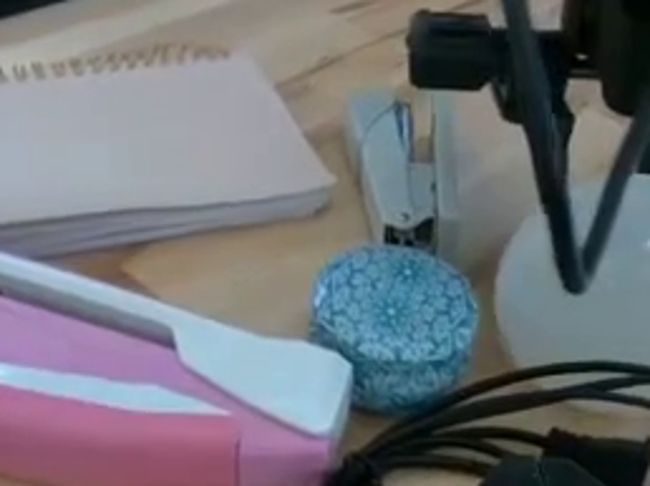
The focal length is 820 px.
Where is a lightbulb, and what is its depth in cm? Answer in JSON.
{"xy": [626, 273], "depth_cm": 30.2}
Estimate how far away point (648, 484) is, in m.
0.306
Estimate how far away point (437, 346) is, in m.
0.280
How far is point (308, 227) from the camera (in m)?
0.370
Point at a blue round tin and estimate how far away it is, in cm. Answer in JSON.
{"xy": [396, 323], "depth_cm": 28.1}
